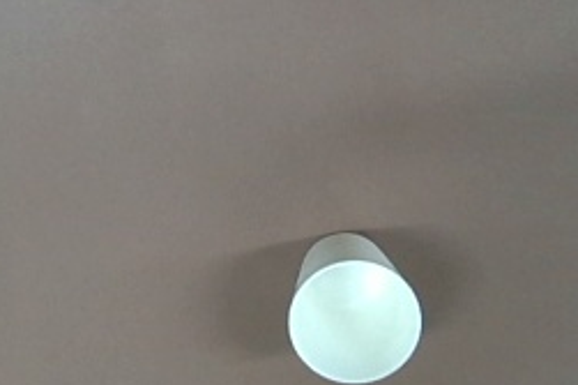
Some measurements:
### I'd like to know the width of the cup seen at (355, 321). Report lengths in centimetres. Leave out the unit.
8.0

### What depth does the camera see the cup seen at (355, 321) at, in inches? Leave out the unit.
20.8

